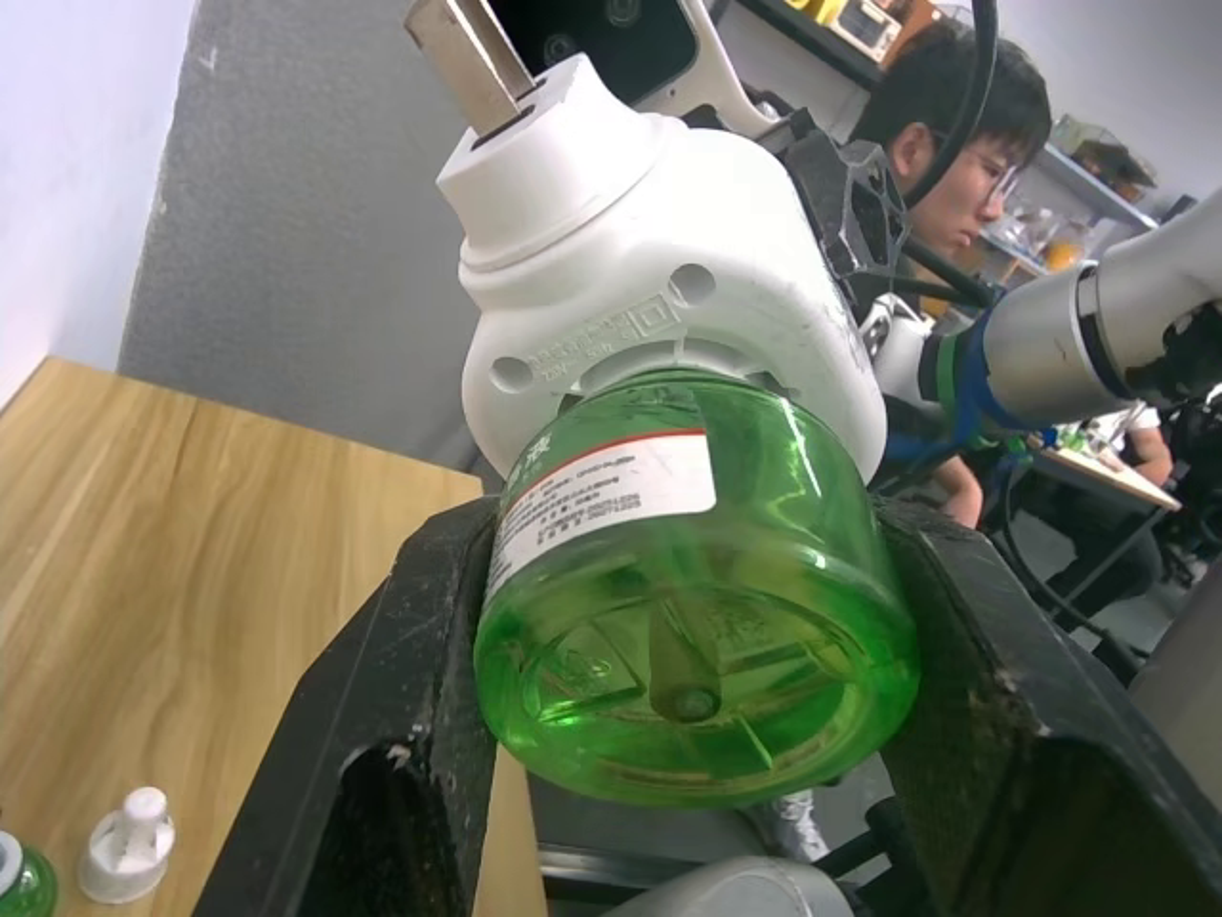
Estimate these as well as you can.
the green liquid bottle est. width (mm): 40
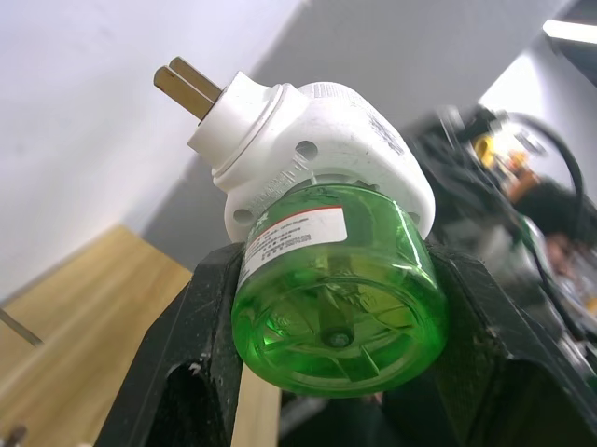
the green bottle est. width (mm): 38
